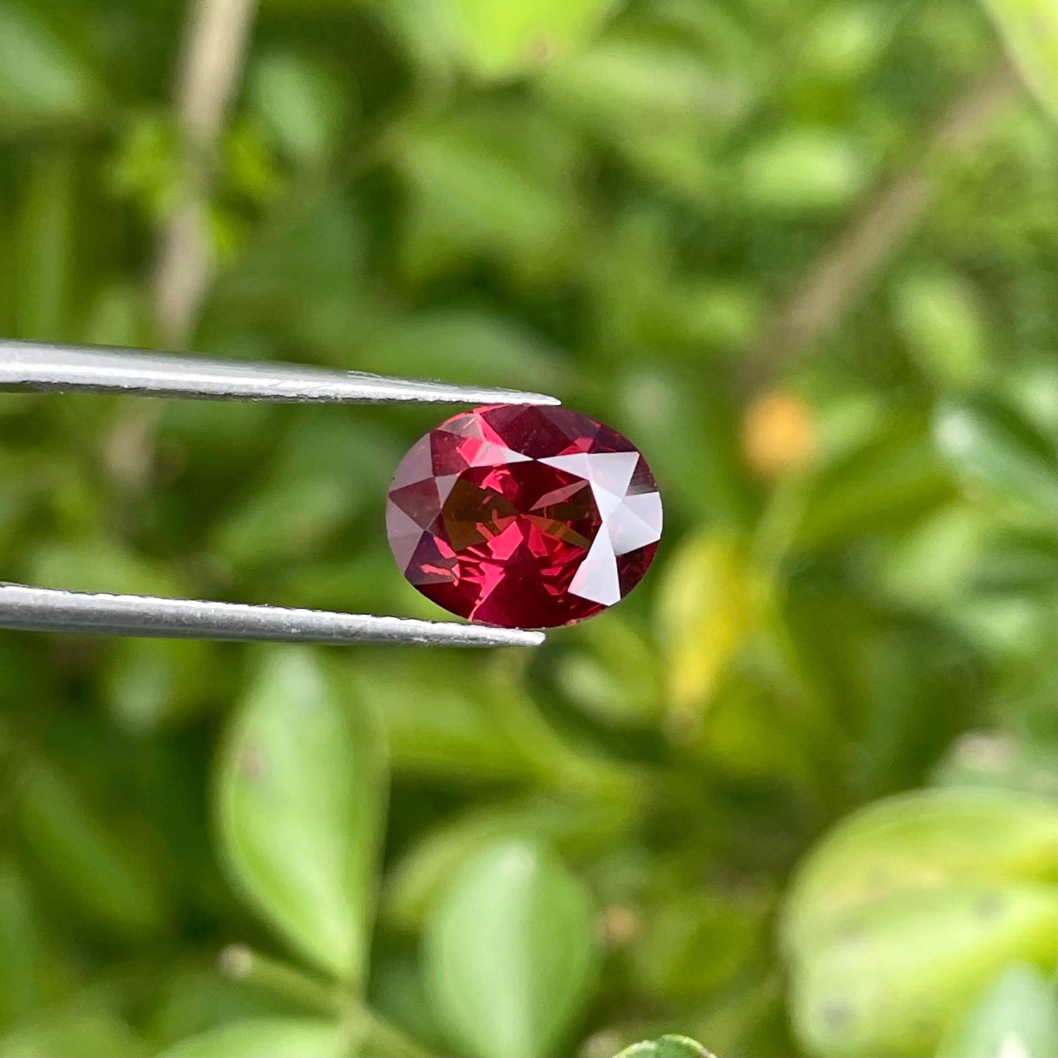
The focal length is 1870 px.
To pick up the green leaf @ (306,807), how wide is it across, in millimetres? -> 11 millimetres
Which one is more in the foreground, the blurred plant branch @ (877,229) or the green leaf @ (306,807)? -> the green leaf
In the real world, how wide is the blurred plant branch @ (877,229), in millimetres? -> 5 millimetres
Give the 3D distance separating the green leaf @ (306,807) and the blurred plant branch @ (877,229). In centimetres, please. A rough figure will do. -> 8 centimetres
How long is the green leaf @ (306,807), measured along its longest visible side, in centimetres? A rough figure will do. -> 2 centimetres
